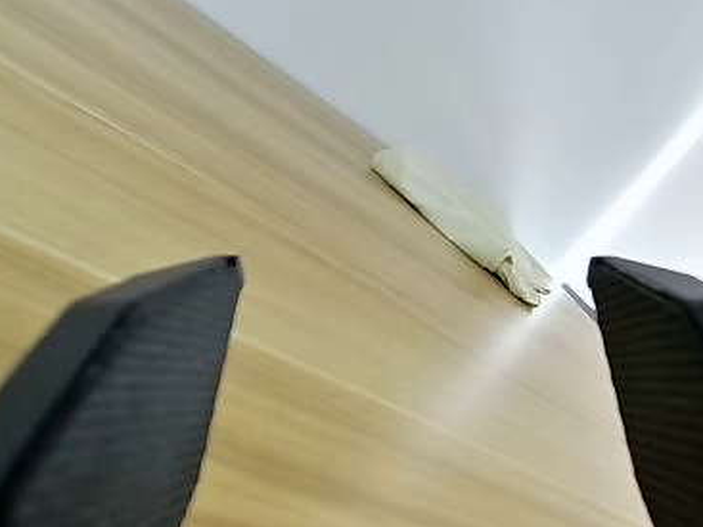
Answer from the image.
[request] quick q: the point at x=610, y=73 under 200 cm from the cam?
(A) No
(B) Yes
[reply] (B) Yes
[request] the depth at the point at x=428, y=108?
(A) 238.9 cm
(B) 70.2 cm
(C) 129.5 cm
(D) 440.5 cm
[reply] (B) 70.2 cm
[request] Can you tell how far the point at x=414, y=127 is from the camera?
(A) 248.7 cm
(B) 71.2 cm
(C) 133.1 cm
[reply] (B) 71.2 cm
